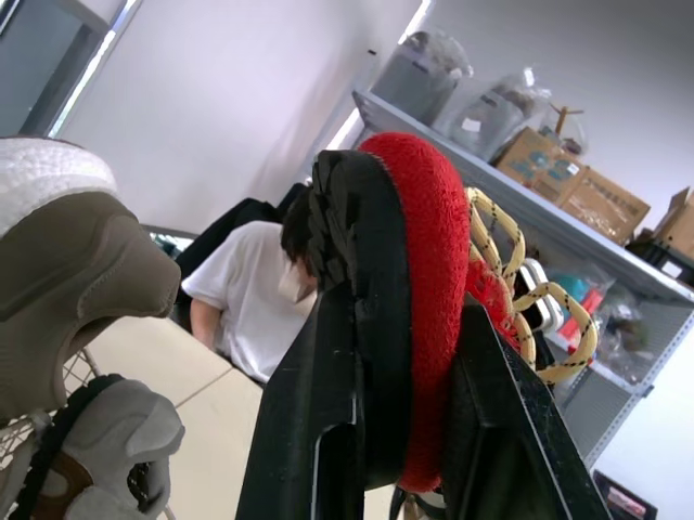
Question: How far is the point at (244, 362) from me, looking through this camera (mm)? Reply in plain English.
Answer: Maybe 1009 millimetres.

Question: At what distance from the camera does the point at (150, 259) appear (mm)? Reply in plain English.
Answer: That's 213 millimetres.

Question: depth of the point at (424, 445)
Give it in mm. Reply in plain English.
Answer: I'd say 68 millimetres.

